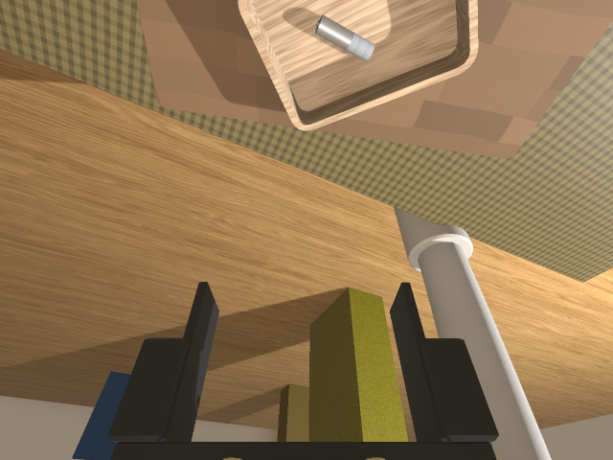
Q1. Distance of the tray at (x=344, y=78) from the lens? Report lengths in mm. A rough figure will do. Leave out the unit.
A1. 285

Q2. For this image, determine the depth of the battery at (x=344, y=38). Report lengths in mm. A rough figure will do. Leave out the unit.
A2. 250

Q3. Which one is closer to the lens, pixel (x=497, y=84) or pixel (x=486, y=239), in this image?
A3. pixel (x=497, y=84)

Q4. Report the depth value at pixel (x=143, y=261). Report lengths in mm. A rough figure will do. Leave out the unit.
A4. 1510

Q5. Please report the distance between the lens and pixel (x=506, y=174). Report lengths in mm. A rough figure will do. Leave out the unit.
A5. 363

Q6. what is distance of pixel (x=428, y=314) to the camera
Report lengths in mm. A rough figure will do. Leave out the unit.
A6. 1839

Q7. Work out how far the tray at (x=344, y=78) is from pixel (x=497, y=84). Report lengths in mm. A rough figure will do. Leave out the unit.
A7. 147

